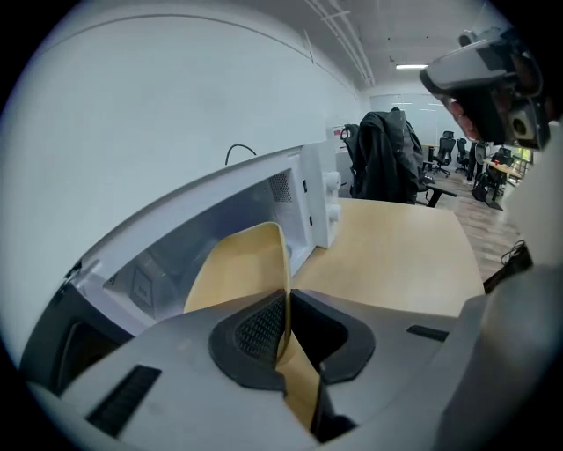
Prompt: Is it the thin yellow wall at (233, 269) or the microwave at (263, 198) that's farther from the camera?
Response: The microwave.

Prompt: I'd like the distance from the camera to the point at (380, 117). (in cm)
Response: 53 cm.

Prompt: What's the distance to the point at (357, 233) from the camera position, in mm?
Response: 342 mm.

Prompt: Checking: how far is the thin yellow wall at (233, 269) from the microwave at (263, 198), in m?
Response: 0.18 m.

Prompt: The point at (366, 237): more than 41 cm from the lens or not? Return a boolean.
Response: False

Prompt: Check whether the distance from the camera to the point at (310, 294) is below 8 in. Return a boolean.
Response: True

